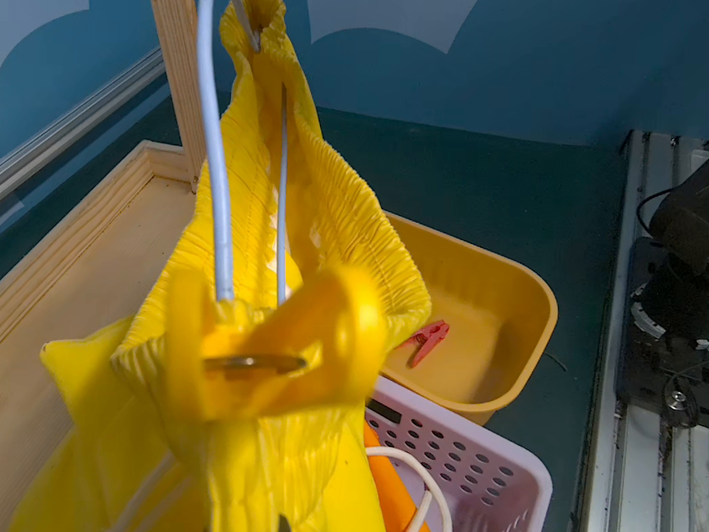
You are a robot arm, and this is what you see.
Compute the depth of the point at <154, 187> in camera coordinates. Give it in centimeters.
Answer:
59.4 centimeters
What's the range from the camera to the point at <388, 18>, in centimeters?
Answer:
70.1 centimeters
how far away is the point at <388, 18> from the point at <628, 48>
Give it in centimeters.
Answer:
29.0 centimeters
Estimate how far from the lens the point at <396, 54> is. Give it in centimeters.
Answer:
72.9 centimeters
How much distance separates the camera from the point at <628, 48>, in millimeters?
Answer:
645 millimeters
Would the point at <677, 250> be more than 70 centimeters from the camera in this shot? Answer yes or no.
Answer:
no
